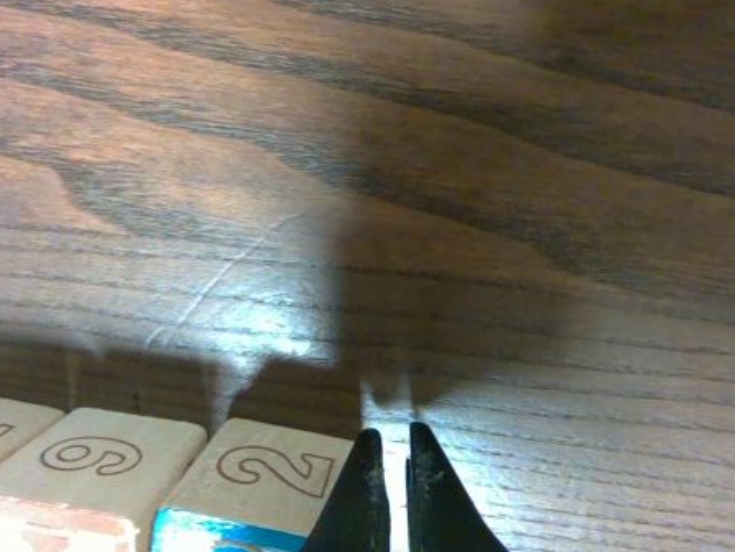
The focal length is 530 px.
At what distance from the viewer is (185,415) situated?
0.11m

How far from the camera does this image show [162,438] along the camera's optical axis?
10.6 cm

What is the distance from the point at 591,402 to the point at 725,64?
0.07 metres

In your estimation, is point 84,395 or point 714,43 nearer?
point 714,43

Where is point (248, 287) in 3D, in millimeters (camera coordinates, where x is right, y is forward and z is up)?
(-24, 106, -2)

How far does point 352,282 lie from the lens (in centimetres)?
10.3

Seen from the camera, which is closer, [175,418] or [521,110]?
[521,110]

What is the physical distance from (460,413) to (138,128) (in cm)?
8.4

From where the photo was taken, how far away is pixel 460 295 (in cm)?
10.2

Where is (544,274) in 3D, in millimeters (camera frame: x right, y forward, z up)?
(33, 99, 0)

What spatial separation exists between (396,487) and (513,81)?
0.274 feet

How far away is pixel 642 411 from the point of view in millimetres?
103

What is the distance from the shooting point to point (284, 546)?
0.08m

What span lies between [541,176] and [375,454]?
0.06 m

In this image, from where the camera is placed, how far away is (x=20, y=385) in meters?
0.12

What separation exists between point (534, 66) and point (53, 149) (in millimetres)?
91

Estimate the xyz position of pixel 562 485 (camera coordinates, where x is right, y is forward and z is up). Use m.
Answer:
(0.040, 0.108, -0.043)

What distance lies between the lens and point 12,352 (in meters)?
0.12

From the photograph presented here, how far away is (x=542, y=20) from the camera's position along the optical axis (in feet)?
0.29

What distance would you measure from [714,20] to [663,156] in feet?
0.07
